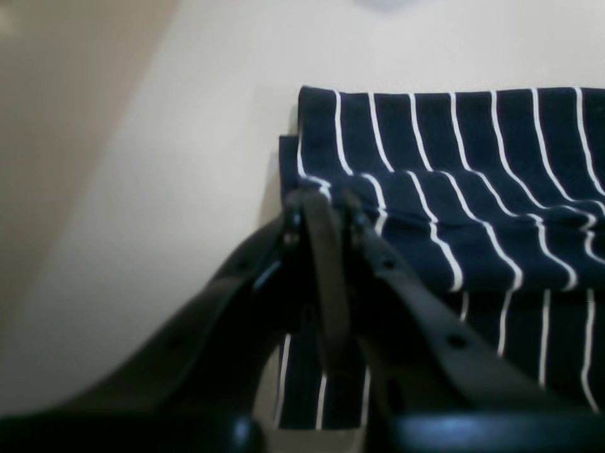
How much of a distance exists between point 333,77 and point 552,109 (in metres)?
0.140

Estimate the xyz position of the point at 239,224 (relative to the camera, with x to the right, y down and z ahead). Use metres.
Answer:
(-0.039, -0.001, 0.217)

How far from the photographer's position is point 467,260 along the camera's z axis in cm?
16.9

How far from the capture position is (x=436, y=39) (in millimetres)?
224

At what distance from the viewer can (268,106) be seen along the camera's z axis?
22.5 cm

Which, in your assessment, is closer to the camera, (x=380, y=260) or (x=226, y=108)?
(x=380, y=260)

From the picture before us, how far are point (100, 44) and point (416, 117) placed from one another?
22.0cm

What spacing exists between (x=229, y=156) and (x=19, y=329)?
0.169 meters

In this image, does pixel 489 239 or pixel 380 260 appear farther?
pixel 489 239

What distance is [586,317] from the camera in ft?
0.606

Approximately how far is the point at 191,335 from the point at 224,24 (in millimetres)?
236

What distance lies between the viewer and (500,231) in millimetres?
178

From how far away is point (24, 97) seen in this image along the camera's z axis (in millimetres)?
240

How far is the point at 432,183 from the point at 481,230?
0.121 feet

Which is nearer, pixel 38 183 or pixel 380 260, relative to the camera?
pixel 380 260

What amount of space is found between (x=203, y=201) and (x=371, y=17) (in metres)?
0.166

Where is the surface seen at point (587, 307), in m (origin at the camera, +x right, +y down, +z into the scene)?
(0.163, 0.046, 0.186)

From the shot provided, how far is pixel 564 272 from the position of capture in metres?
0.179

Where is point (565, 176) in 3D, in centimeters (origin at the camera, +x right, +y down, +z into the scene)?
(16.5, -3.1, 20.6)

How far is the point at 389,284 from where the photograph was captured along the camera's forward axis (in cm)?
7.6

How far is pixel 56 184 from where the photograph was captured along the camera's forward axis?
230 mm
